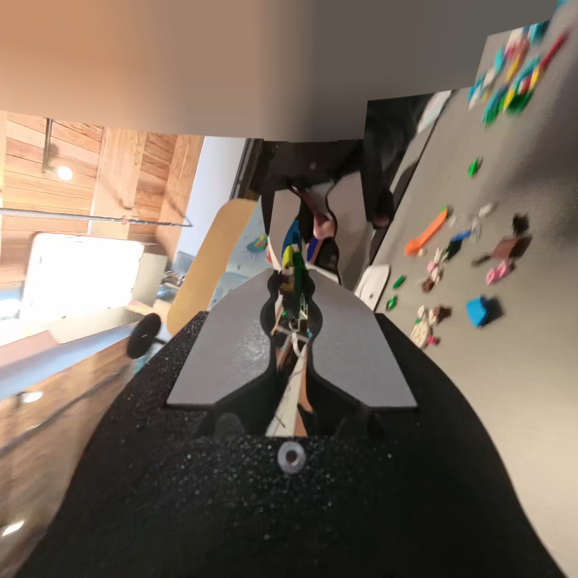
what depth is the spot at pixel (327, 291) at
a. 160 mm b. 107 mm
b.

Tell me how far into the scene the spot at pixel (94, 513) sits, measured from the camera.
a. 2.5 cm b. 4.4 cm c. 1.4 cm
b.

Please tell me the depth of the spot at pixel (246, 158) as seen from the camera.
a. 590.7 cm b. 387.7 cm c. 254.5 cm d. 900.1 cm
b.

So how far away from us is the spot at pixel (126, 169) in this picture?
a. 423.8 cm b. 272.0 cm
b.

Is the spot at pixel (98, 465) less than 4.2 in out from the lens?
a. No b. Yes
b.

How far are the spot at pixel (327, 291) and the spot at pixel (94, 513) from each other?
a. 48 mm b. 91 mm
b.

